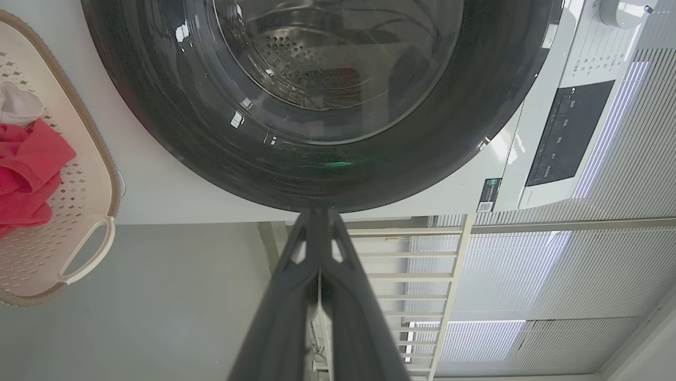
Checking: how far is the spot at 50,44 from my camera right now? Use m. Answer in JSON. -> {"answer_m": 0.379}
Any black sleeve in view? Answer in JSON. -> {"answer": false}
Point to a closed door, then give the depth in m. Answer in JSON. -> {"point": [319, 60], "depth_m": 0.432}
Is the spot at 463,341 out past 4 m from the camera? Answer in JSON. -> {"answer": false}
